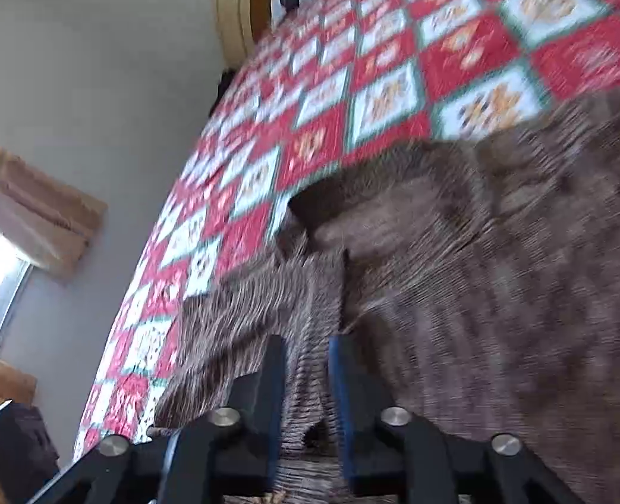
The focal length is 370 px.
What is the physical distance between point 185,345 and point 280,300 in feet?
0.455

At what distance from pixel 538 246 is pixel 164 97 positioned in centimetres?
223.7

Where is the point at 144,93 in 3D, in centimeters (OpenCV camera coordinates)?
(-96.3, -92.8, 183.5)

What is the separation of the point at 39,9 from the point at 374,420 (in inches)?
102.61

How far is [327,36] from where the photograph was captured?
612 mm

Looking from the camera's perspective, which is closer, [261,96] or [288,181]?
[288,181]

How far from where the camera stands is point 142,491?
2.35 inches

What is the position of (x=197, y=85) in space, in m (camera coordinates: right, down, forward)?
(-0.656, -0.968, 1.906)

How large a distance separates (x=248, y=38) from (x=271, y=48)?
2.431ft

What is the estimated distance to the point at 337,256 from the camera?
238 millimetres

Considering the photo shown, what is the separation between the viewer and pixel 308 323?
0.231m

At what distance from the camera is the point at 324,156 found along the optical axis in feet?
1.148

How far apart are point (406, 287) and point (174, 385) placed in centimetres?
23.6

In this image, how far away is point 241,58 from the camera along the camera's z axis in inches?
66.70

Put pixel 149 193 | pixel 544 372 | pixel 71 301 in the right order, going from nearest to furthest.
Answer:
pixel 544 372
pixel 71 301
pixel 149 193

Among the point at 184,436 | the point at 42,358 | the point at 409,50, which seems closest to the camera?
the point at 184,436

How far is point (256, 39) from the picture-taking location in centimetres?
159.1

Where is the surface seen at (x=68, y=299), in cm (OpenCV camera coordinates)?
(-102.9, 20.1, 130.2)

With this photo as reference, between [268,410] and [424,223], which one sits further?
[424,223]

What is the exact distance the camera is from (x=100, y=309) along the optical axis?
1390 mm

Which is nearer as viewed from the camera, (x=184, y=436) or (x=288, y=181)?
(x=184, y=436)

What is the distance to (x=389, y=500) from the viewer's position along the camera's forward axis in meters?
0.133
